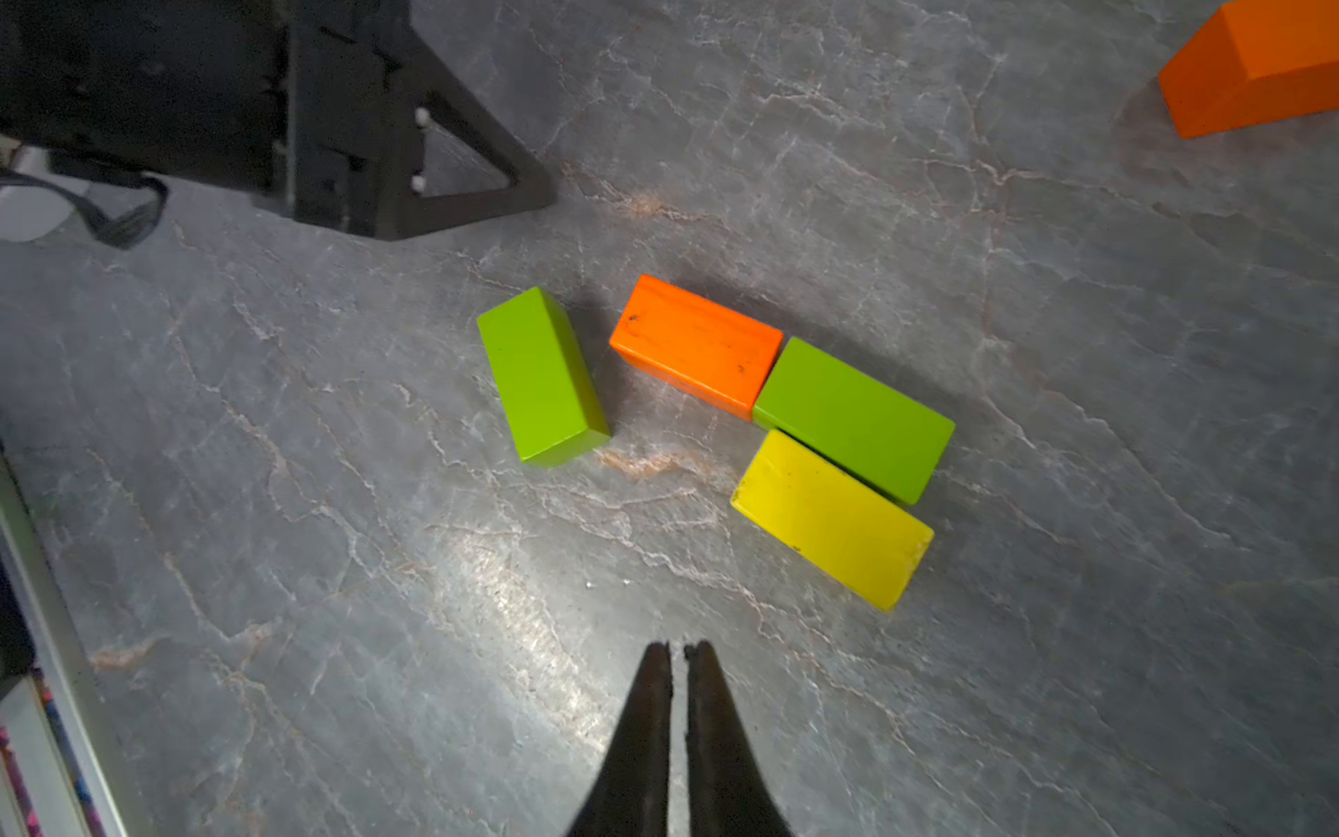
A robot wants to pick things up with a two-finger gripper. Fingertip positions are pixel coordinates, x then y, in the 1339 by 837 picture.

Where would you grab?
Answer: [[708, 524], [808, 335]]

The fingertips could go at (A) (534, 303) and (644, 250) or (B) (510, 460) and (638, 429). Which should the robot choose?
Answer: B

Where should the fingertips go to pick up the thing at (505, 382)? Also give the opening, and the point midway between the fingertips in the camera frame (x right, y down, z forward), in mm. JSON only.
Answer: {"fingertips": [[489, 374], [602, 328]], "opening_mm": 55, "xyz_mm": [-56, -24, 209]}

